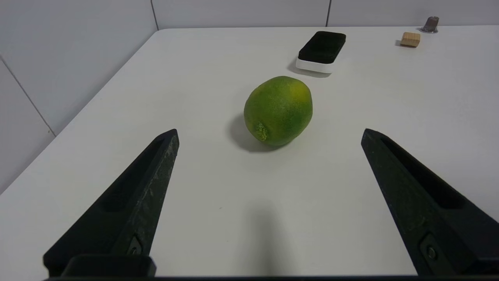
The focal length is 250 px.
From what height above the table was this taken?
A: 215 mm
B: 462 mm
A
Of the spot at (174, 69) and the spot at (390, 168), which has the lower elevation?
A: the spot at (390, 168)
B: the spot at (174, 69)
B
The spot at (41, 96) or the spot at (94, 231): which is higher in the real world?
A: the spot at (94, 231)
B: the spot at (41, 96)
A
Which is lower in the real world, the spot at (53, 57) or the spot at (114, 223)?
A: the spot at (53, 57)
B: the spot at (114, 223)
A
